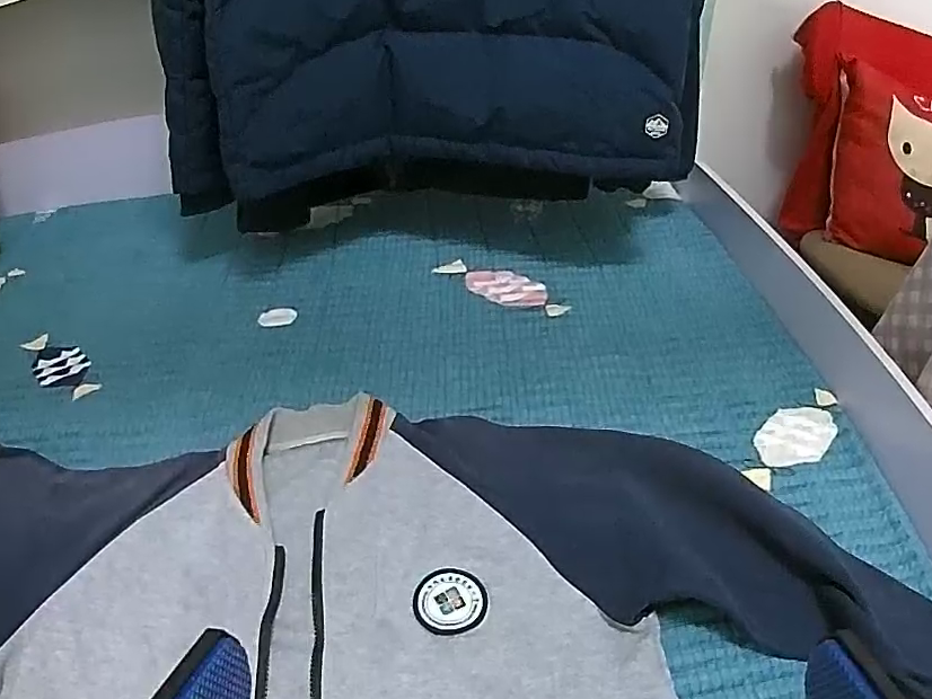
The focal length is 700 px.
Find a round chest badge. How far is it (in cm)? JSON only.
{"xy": [450, 602], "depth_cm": 45.6}
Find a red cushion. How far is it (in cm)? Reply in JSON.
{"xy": [907, 149], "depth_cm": 89.0}
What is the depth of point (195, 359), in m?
0.646
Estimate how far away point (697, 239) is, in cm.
87.0
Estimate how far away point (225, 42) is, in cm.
53.6
